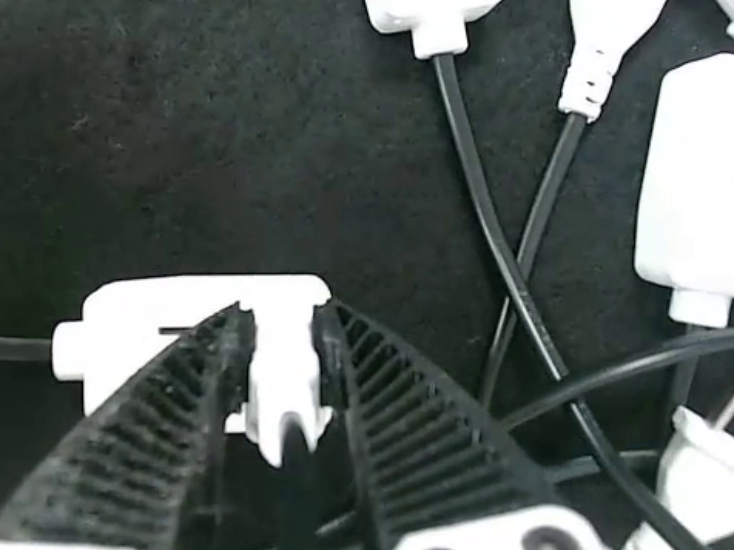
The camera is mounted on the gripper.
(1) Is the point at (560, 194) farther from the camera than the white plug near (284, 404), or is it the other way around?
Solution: The point at (560, 194)
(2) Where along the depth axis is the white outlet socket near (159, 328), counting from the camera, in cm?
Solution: Approximately 13.3 cm
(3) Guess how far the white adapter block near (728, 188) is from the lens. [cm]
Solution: Approximately 14.7 cm
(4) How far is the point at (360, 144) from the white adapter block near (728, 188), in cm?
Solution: Approximately 7.7 cm
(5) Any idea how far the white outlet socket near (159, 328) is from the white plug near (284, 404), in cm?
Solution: Approximately 3.1 cm
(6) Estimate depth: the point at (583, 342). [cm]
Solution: Approximately 16.3 cm
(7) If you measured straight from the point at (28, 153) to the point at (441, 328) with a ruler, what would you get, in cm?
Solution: Approximately 10.0 cm
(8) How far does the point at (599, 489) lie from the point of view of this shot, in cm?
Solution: Approximately 16.3 cm
